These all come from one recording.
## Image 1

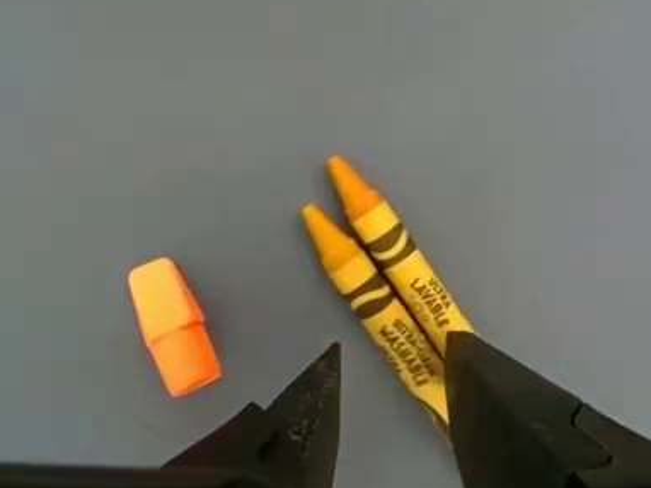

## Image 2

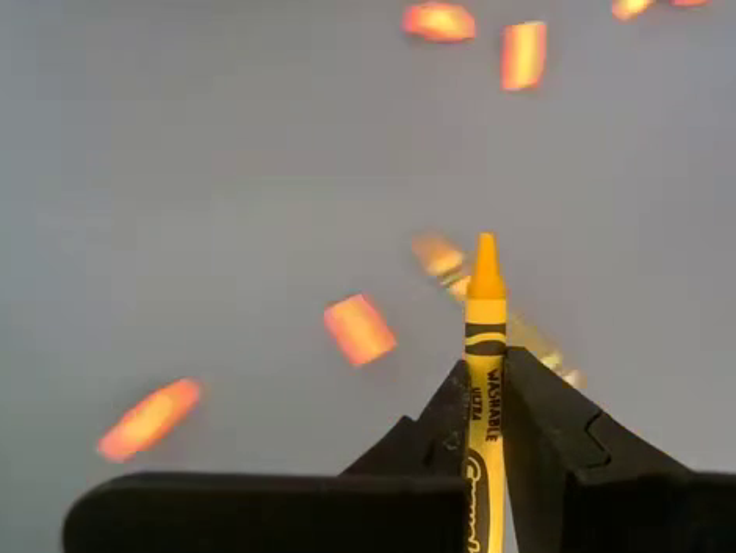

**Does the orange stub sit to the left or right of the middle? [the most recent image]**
left

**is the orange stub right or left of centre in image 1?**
left

